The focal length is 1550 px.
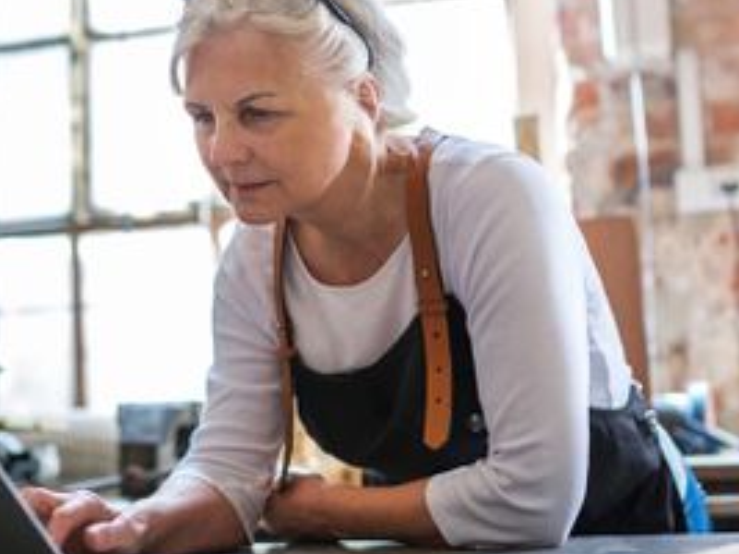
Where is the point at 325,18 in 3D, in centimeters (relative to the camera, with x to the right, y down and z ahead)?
(-5, -28, 170)

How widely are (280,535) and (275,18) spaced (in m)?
0.56

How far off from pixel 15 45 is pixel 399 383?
2.69 m

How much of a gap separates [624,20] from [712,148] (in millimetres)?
329

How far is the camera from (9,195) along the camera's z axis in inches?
159

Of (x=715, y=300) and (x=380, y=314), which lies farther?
(x=715, y=300)

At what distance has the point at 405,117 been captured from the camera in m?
1.83

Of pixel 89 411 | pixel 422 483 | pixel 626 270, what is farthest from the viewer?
pixel 89 411

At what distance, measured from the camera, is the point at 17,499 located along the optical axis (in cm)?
99

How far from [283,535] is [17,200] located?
255 centimetres

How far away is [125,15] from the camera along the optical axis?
4018 millimetres

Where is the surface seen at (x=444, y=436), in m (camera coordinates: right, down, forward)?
(0.08, 0.17, 1.66)

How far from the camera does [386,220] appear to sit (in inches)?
68.2

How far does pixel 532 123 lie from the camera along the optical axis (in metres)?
3.06

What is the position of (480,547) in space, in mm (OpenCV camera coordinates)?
(104, 255, 1471)

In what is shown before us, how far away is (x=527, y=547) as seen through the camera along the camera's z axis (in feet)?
4.76

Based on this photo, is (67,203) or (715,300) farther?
(67,203)

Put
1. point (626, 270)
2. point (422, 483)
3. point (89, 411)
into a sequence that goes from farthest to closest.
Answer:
point (89, 411) → point (626, 270) → point (422, 483)

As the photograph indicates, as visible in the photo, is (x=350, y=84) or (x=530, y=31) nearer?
(x=350, y=84)

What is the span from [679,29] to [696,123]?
0.21 meters

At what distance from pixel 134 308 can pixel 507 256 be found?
2450 millimetres

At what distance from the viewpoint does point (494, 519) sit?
1466mm

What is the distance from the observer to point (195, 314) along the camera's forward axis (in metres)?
3.83
